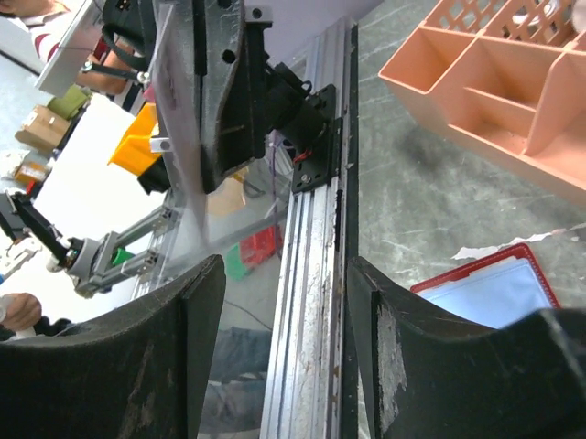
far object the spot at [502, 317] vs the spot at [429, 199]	the spot at [429, 199]
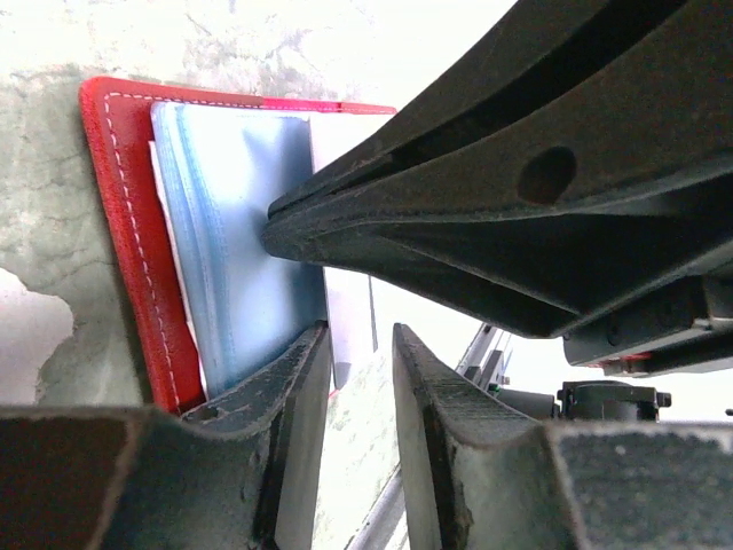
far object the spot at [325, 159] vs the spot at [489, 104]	the spot at [325, 159]
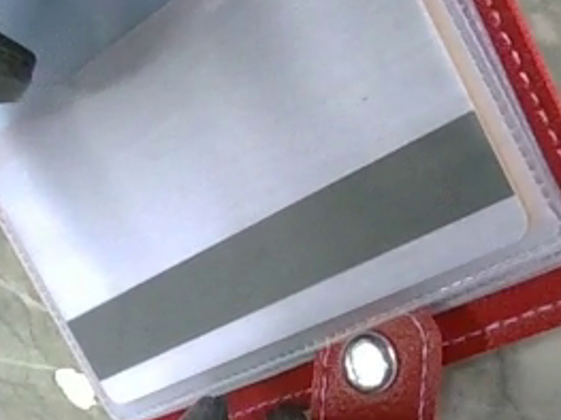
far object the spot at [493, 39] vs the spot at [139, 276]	the spot at [139, 276]
